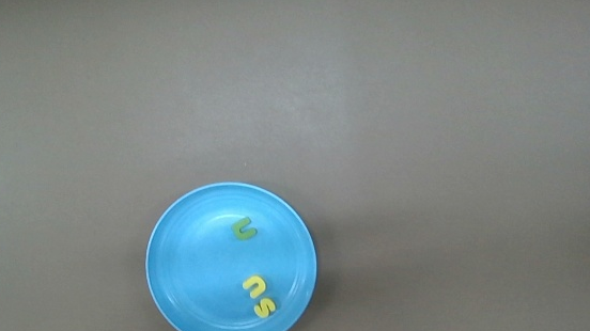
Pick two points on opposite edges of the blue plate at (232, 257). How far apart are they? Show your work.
True span ≈ 19.6 cm
Edge pixels: (146, 265), (315, 265)
Span in the image = 315 − 146 = 169 px
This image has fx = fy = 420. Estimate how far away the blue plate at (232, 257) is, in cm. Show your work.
Depth = focal length × true span / span in the image = 420 × 19.6 / 169 = 48.7 cm
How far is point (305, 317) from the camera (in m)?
0.51
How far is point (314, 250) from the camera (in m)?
0.47
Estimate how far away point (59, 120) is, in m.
0.48
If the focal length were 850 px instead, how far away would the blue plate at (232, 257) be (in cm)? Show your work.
Depth = focal length × true span / span in the image = 850 × 19.6 / 169 = 98.6 cm
